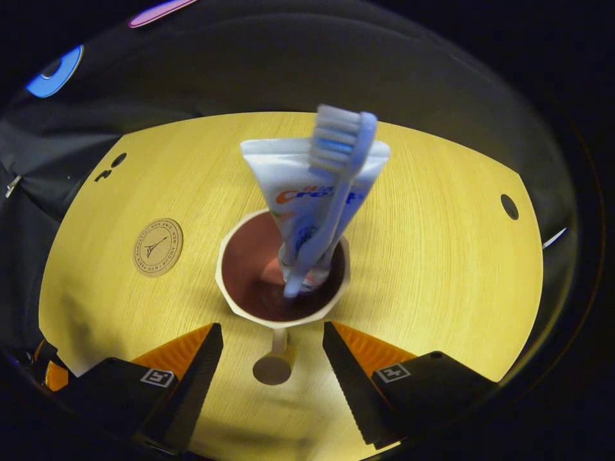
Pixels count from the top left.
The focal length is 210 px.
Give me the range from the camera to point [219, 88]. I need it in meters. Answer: 0.243 meters
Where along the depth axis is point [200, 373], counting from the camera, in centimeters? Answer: 6.7 centimeters
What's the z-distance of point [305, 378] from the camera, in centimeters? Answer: 15.0 centimeters
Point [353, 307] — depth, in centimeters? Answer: 18.2 centimeters
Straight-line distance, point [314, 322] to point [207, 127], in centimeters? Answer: 41.9 centimeters
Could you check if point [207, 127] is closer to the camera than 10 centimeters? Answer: no
